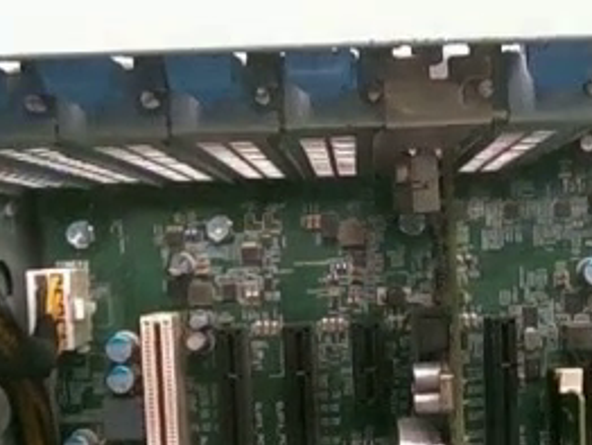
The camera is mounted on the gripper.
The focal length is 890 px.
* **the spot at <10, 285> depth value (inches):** 10.6
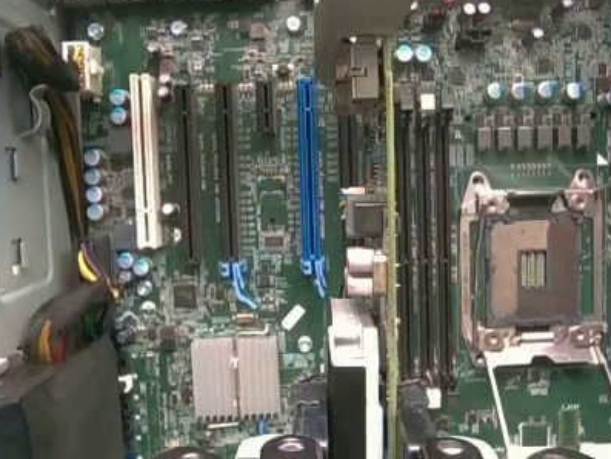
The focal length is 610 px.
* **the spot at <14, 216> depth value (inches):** 10.1
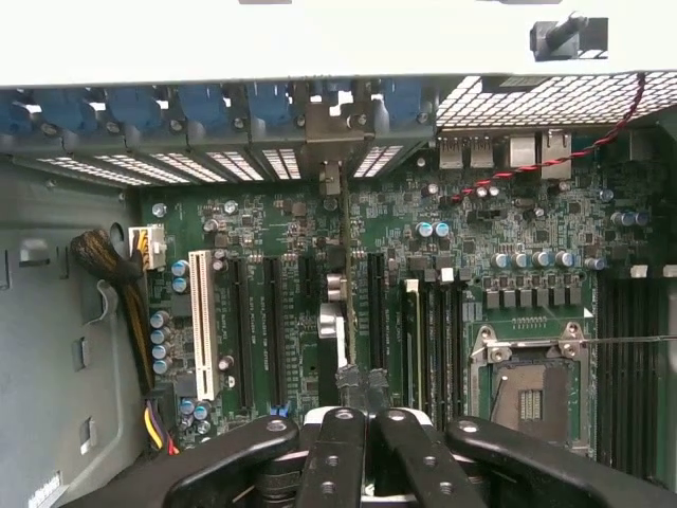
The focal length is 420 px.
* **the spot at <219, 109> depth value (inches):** 5.0
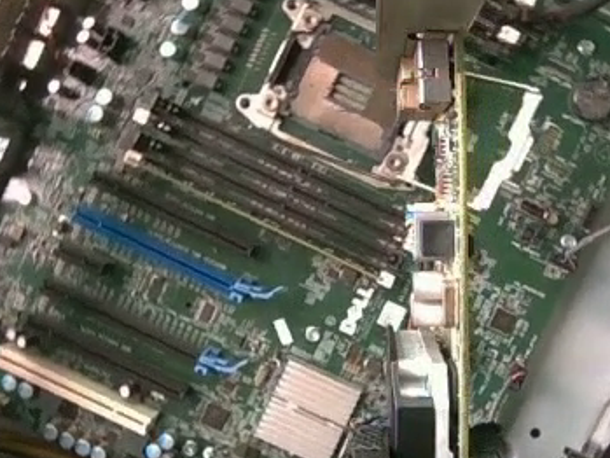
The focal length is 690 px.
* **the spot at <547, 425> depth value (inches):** 14.2
